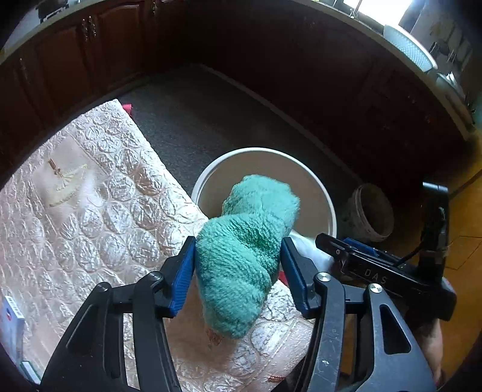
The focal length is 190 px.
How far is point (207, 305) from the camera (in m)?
0.087
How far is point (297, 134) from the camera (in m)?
1.101
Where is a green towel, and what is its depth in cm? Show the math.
Location: (247, 247)
Edge pixels: (195, 245), (278, 272)
Span in pixels = sqrt((278 - 195)^2 + (272 - 245)^2) = 87 px
True span: about 5.2 cm
Depth = focal length * true span / span in pixels = 190 * 5.2 / 87 = 11.4 cm
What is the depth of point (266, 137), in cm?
103.6
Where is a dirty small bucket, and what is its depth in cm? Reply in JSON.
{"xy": [370, 211], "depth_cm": 82.3}
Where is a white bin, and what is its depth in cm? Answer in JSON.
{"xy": [327, 202], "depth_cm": 34.6}
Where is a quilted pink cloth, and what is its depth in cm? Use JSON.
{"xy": [90, 217], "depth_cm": 15.9}
